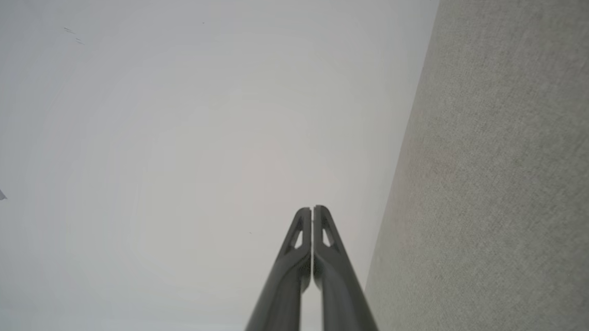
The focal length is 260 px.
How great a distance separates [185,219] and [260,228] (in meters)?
0.186

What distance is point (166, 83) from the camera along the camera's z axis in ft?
1.739

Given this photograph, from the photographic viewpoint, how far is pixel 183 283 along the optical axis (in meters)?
0.712

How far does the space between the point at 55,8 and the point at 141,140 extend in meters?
0.264

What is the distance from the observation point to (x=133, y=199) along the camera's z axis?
61.4cm

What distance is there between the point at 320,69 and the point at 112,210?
1.922ft

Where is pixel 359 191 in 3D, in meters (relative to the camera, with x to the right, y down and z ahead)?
(0.159, 0.064, 0.615)

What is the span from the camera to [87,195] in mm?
606

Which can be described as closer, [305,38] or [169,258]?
[305,38]

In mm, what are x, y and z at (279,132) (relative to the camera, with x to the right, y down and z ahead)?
(-32, -72, 579)

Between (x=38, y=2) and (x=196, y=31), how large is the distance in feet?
0.909

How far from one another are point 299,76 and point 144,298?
2.463 feet

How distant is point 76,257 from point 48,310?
264mm

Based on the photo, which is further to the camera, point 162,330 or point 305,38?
point 162,330

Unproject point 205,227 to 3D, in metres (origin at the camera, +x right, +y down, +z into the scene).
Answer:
(-0.226, 0.158, 0.650)

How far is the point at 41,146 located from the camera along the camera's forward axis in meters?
0.562

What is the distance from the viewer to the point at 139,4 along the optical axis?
480 millimetres

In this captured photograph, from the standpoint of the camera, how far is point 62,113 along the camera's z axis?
538 millimetres

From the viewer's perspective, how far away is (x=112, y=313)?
74.5 centimetres

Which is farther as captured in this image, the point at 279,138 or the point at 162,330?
the point at 162,330

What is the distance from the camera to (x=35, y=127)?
1.792 ft
